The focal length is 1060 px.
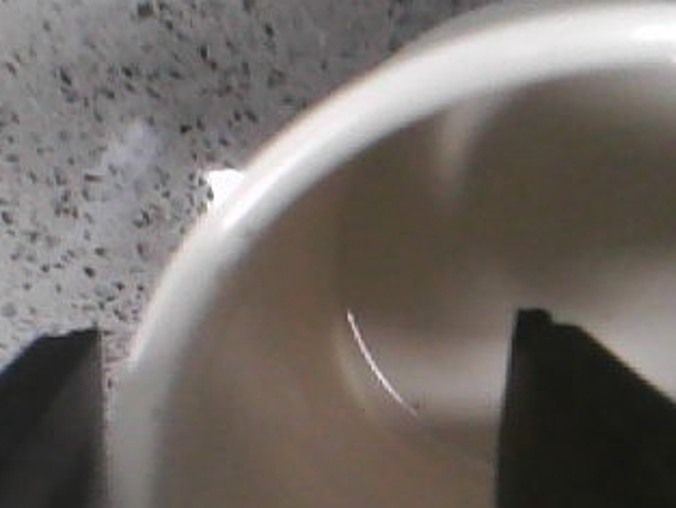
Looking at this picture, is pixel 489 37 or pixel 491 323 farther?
pixel 491 323

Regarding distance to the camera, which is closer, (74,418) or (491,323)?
(74,418)

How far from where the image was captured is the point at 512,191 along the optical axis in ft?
0.564

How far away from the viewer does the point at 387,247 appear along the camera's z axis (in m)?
0.177

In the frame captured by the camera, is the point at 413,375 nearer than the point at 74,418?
No

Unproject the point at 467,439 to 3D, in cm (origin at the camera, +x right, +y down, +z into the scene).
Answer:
(2.2, 3.1, 18.3)

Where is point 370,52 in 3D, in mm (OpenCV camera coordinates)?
(5, -33, 170)

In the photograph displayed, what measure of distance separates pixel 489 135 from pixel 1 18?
85 mm

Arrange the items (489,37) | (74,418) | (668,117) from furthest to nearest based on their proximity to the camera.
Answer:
(668,117)
(74,418)
(489,37)

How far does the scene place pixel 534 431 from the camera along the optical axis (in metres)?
0.116

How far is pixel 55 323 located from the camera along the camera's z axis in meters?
0.191

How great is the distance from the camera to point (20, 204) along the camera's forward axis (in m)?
0.185

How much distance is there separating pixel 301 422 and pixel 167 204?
0.047 meters

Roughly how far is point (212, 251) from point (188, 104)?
0.089 metres

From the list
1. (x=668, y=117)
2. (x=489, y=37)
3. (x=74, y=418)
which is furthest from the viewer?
(x=668, y=117)

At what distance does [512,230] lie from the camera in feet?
0.571

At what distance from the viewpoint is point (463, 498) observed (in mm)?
174

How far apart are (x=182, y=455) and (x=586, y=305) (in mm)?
89

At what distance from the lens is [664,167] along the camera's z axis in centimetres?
16.8

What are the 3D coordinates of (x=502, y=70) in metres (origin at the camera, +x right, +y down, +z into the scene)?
(0.013, -0.014, 0.082)

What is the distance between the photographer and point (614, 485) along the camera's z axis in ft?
0.319

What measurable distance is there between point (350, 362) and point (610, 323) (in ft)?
0.141

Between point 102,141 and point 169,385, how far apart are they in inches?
3.60
